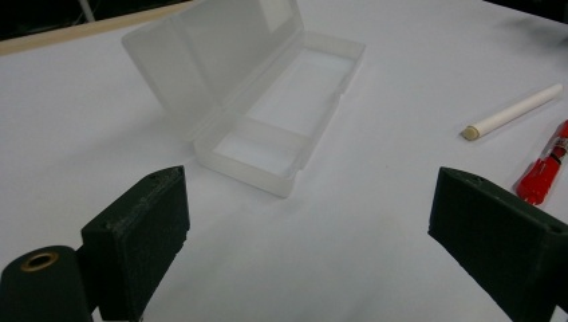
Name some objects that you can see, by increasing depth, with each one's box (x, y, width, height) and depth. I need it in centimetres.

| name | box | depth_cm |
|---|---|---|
| red marker pen | [516, 121, 52, 84] | 19.5 |
| white stick | [461, 83, 102, 58] | 23.7 |
| clear plastic case | [123, 0, 241, 197] | 26.7 |

